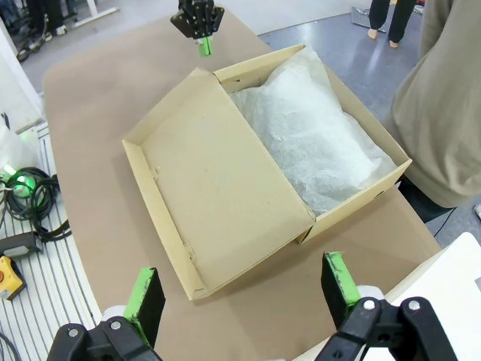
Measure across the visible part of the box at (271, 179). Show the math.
True span ~ 33.5 cm
Edges: (213, 73), (306, 241)
Span in pixels = sqrt((306 - 213)**2 + (241 - 73)**2) = 192 px
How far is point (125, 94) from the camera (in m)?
0.69
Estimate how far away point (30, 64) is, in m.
2.13
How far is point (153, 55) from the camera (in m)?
0.76
